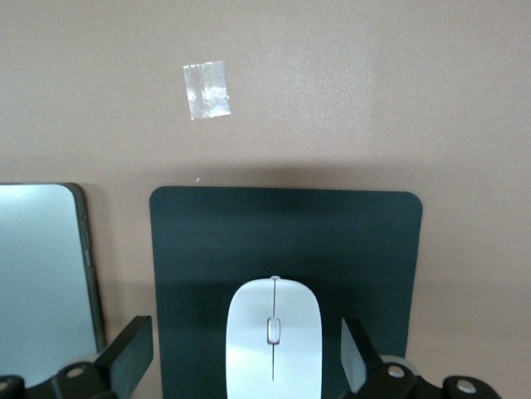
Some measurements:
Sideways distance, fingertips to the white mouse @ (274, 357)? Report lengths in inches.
0.5 inches to the right
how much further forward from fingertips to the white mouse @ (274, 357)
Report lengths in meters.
0.023 meters
